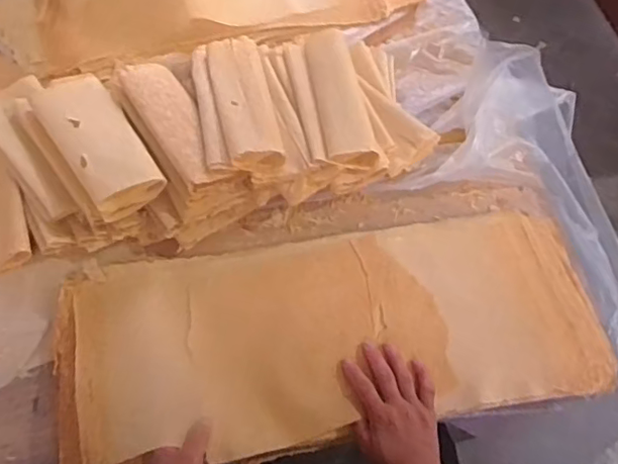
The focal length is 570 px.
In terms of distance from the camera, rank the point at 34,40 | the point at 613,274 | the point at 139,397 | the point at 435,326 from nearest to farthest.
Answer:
the point at 139,397 → the point at 435,326 → the point at 613,274 → the point at 34,40

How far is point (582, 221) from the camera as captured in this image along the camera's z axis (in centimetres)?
88.1

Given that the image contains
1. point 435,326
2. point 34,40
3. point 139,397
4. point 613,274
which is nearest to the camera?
point 139,397

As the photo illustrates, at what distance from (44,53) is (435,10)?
748 millimetres

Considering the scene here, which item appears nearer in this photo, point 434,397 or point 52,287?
point 434,397

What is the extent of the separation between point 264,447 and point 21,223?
46.7 cm

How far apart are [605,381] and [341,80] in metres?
0.571

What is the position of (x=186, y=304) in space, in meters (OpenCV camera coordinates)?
(-0.163, 0.097, 0.758)

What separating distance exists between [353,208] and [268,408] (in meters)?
0.342

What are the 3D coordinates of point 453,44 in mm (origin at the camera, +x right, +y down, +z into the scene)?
(270, -348, 1057)

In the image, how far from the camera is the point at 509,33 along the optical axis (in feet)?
6.266

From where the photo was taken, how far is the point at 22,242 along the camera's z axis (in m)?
0.800

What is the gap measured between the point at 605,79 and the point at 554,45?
202mm

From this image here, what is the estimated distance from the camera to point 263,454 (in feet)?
2.164

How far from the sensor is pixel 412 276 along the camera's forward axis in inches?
31.28

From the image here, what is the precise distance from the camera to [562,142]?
0.945 metres

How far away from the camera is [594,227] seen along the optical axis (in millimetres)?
883

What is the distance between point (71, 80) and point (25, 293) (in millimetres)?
351

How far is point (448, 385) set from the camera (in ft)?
2.362

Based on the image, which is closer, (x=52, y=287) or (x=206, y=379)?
(x=206, y=379)

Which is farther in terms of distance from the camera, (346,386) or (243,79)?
(243,79)

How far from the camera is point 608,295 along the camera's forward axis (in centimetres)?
81.3

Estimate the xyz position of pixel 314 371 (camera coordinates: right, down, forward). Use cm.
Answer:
(0.7, 17.7, 71.9)
